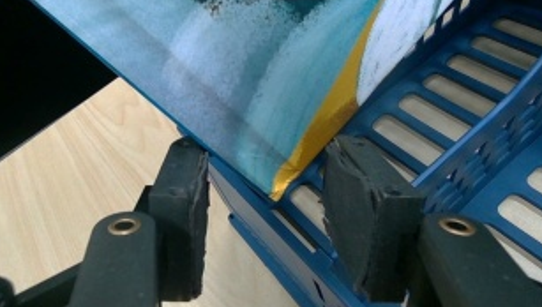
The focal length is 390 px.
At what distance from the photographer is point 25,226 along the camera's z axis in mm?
270

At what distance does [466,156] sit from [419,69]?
137 mm

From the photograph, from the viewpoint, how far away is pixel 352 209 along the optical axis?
0.084 meters

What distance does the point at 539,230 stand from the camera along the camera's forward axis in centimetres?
20.3

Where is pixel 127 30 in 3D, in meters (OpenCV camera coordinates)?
(-0.040, -0.035, 0.103)

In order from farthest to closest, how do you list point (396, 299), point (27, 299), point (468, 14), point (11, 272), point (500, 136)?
point (468, 14), point (11, 272), point (500, 136), point (396, 299), point (27, 299)

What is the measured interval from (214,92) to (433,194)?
10.2cm

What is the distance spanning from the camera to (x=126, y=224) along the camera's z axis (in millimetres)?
68

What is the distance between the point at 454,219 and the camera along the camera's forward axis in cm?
7.4

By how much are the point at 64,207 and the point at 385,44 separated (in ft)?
0.837

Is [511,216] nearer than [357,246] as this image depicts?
No

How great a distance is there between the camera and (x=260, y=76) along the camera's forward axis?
9.1 centimetres

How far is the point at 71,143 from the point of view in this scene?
12.21 inches

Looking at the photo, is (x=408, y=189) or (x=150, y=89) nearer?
(x=408, y=189)

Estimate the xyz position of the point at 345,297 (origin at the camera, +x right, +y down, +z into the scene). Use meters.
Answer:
(0.017, 0.033, 0.093)

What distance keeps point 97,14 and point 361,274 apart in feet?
0.305

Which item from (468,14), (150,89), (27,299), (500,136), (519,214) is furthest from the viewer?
(468,14)

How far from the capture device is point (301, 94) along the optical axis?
0.100 meters

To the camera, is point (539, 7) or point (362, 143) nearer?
point (362, 143)

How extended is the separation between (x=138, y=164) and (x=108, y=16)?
194 mm

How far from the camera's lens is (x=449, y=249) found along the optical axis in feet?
0.217

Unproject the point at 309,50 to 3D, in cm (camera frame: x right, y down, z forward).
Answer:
(0.9, -2.4, 9.1)
